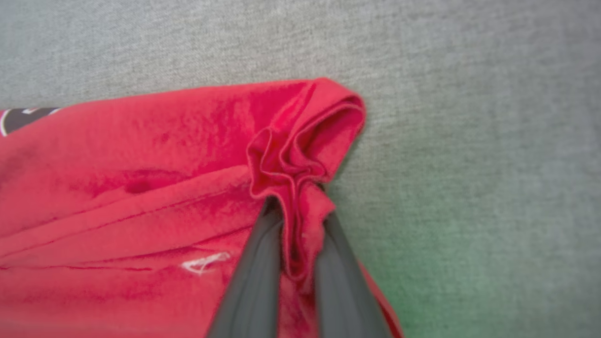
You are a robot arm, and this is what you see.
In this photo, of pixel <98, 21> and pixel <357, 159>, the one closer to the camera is pixel <357, 159>.
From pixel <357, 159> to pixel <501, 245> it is 0.06 m.
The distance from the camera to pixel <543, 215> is 0.08 m.
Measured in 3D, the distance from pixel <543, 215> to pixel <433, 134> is 0.04 m.
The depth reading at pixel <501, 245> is 0.08 m.
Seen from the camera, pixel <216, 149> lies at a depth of 0.10 m.
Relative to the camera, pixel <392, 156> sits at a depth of 0.09 m.
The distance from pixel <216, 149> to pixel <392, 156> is 0.07 m.
